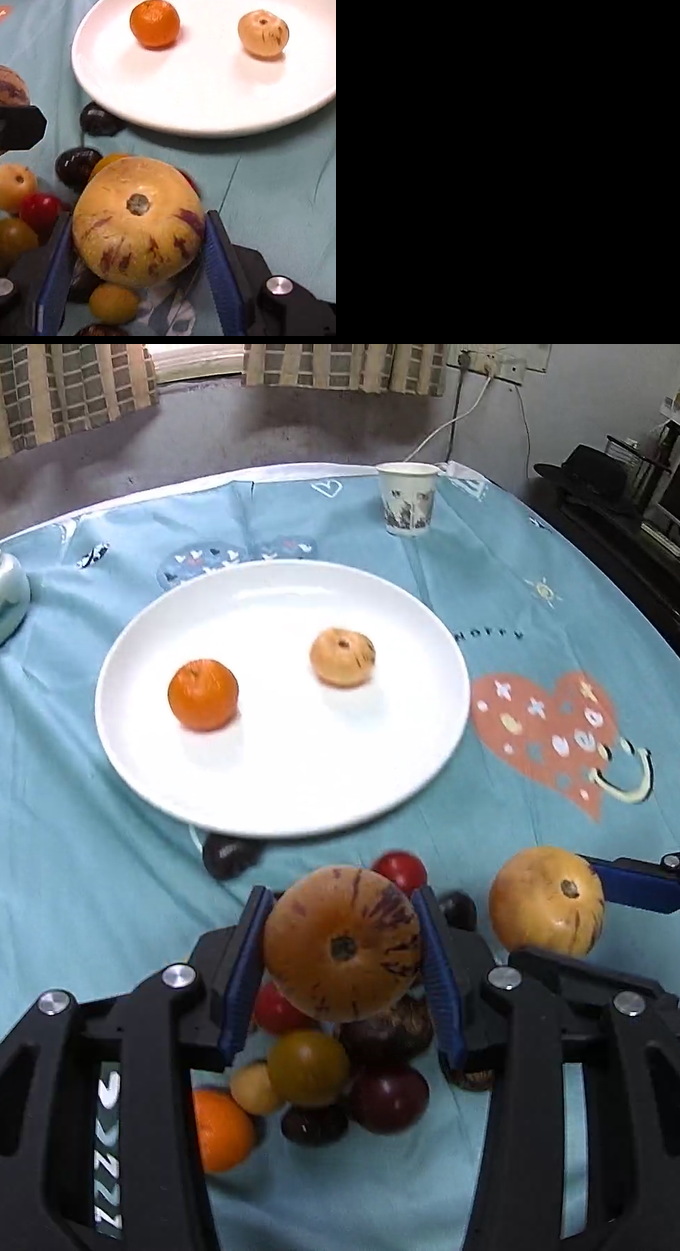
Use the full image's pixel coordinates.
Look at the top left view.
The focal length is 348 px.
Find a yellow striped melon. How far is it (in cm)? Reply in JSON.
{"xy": [138, 228], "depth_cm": 10.3}
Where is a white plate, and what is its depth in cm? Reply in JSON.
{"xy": [316, 97], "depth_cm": 20.6}
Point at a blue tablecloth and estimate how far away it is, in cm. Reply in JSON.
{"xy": [287, 206], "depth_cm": 20.3}
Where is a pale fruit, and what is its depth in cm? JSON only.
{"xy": [262, 32], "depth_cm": 25.8}
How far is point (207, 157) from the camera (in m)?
0.238
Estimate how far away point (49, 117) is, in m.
0.304
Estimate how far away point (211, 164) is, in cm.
23.4
